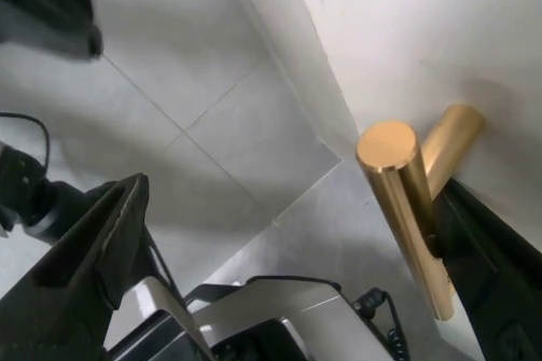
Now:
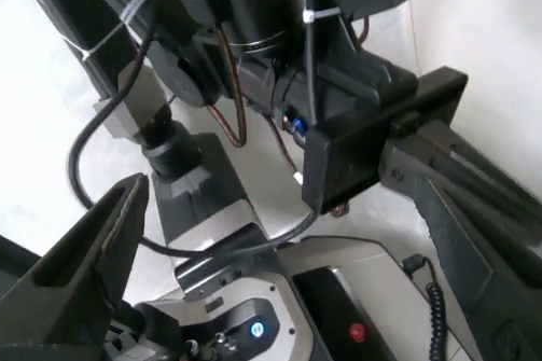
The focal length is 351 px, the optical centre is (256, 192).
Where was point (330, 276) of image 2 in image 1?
[280, 329]
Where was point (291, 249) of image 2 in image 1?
[235, 296]
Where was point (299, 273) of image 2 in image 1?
[244, 329]
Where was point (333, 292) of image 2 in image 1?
[285, 347]
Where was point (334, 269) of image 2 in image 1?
[284, 320]
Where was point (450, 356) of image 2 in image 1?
out of view
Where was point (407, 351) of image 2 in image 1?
out of view
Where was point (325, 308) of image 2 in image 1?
out of view
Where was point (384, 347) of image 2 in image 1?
out of view
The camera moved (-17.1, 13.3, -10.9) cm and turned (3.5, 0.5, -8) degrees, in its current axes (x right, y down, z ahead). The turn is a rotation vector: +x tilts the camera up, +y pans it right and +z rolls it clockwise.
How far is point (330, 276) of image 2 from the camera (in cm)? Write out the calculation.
In image 1: (280, 329)
Lens distortion: small
Without the rotation = (280, 329) rotated by (-3.5, -0.5, 8) degrees = (256, 356)
Parallax in y = 356 − 276 = 80 px
Pixels from centre = 356 − 192 = 164 px
Depth = (focal length × move down − pixels from centre × move ahead) ÷ parallax = (351 × 13.3 − 164 × (-10.9)) ÷ 80 = (4668.3 − (-1787.6)) ÷ 80 = 6455.9 ÷ 80 = 80.7 cm
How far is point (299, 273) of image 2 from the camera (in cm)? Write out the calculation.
In image 1: (244, 329)
Lens distortion: small
Without the rotation = (244, 329) rotated by (-3.5, -0.5, 8) degrees = (220, 351)
Parallax in x = 220 − 299 = -79 px
Pixels from centre = 220 − 256 = -36 px
Depth = (focal length × move right − pixels from centre × move ahead) ÷ parallax = (351 × (-17.1) − (-36) × (-10.9)) ÷ (-79) = (-6002.1 − 392.4) ÷ (-79) = -6394.5 ÷ (-79) = 80.9 cm
